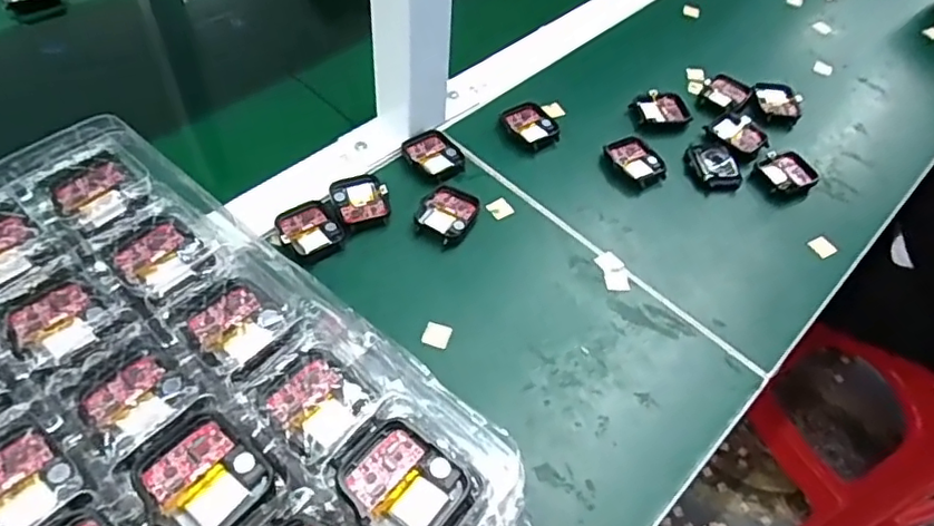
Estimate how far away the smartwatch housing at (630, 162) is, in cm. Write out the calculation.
Endpoints: (613, 141), (658, 182)
True size ≈ 4.7 cm
Size in pixels = √((658 − 613)² + (182 − 141)²) = 61 px
Focal length ≈ 640 px
Depth = focal length × true size ÷ size in pixels = 640 × 4.7 ÷ 61 = 49.3 cm
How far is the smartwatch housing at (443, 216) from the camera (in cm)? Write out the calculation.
Endpoints: (469, 193), (443, 246)
True size ≈ 4.1 cm
Size in pixels = √((469 − 443)² + (246 − 193)²) = 59 px
Depth = focal length × true size ÷ size in pixels = 640 × 4.1 ÷ 59 = 44.5 cm
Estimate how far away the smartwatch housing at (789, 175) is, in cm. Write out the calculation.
Endpoints: (768, 153), (807, 191)
True size ≈ 4.4 cm
Size in pixels = √((807 − 768)² + (191 − 153)²) = 54 px
Depth = focal length × true size ÷ size in pixels = 640 × 4.4 ÷ 54 = 52.1 cm
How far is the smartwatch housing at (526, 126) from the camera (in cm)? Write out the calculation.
Endpoints: (511, 108), (549, 145)
True size ≈ 4.3 cm
Size in pixels = √((549 − 511)² + (145 − 108)²) = 53 px
Depth = focal length × true size ÷ size in pixels = 640 × 4.3 ÷ 53 = 51.9 cm
